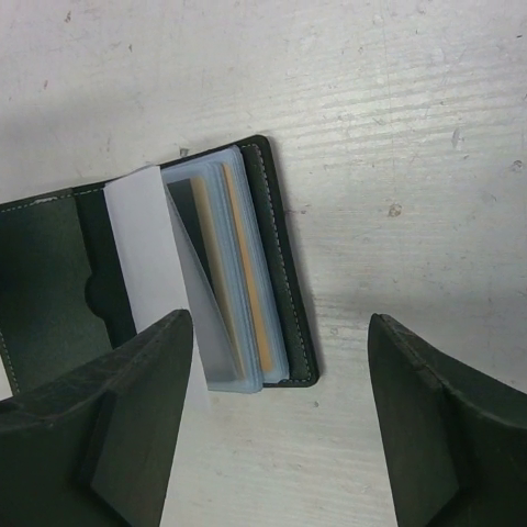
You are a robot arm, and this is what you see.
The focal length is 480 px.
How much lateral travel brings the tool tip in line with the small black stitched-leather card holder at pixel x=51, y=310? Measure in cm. left 11.0
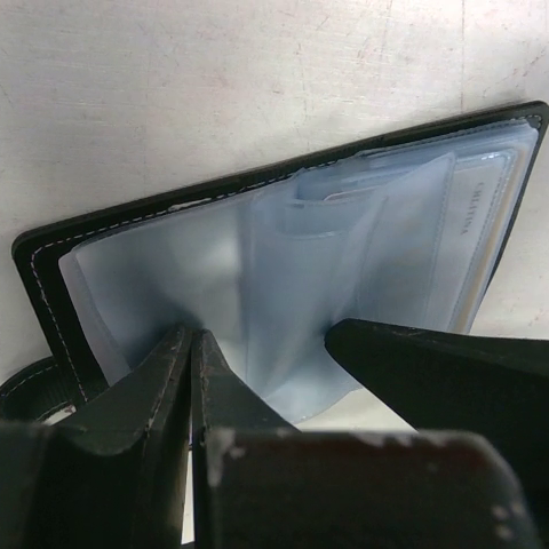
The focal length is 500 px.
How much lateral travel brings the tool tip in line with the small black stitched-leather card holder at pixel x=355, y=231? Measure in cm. right 4.8
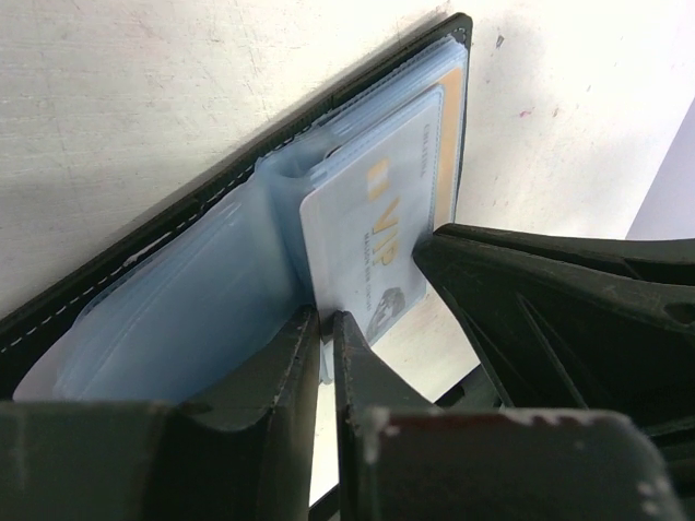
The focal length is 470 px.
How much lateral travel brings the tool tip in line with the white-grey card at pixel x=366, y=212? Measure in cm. right 1.2
